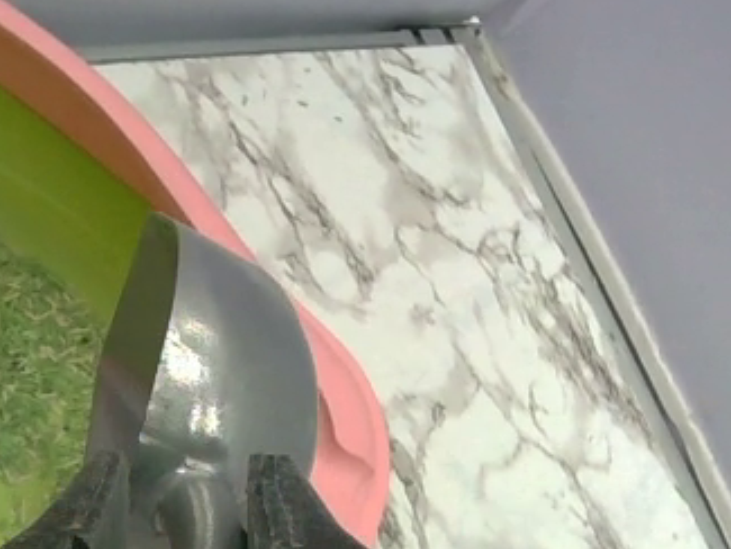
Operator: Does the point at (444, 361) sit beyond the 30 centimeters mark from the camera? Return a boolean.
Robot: true
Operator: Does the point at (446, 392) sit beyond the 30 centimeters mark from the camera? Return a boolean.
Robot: true
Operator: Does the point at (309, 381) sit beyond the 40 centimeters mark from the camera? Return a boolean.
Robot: false
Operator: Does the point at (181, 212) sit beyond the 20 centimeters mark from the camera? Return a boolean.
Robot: true
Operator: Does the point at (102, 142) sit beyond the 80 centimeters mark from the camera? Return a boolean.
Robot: false
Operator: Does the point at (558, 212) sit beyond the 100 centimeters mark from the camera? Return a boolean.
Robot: false
